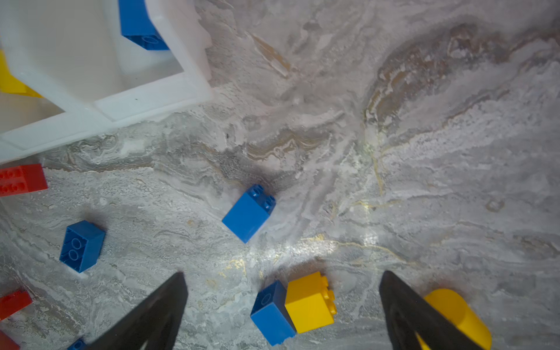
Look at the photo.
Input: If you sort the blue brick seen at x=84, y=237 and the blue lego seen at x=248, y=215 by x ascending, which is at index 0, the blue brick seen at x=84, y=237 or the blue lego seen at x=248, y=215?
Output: The blue brick.
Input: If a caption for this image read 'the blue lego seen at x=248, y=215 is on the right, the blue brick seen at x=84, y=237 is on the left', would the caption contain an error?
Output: No.
